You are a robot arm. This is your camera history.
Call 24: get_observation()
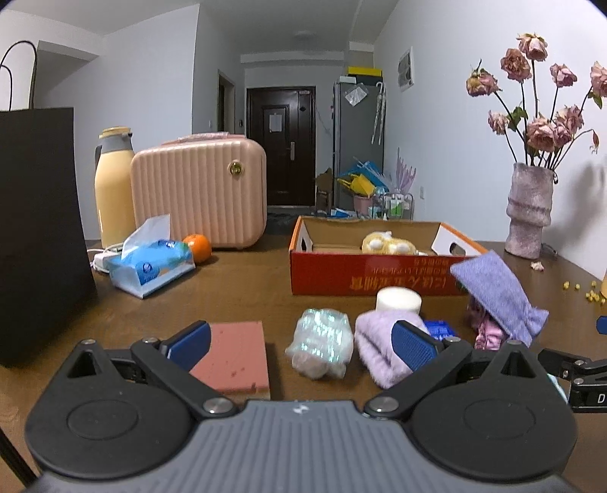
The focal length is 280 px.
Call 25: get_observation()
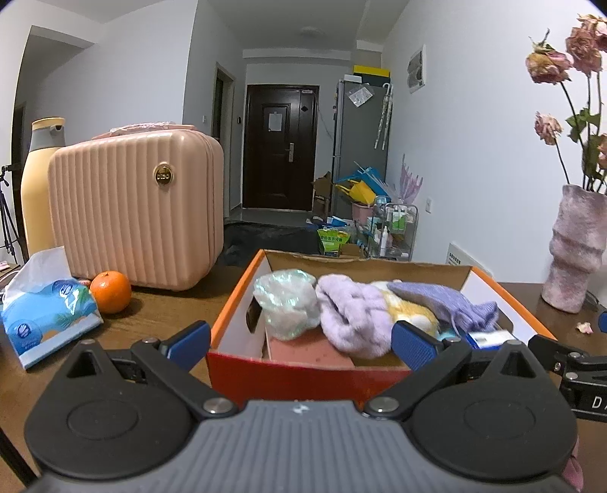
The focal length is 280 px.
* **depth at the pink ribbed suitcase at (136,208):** 34.4 centimeters
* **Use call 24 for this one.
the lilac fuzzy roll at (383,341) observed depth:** 24.2 centimeters
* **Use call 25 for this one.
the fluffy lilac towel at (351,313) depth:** 23.7 centimeters
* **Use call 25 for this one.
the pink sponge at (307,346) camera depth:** 25.9 centimeters
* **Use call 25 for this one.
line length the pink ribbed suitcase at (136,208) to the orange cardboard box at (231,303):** 21.8 centimeters
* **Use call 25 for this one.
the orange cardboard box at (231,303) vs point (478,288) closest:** the orange cardboard box at (231,303)
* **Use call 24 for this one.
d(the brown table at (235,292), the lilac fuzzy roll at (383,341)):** 26.3 centimeters
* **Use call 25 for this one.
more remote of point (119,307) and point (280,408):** point (119,307)
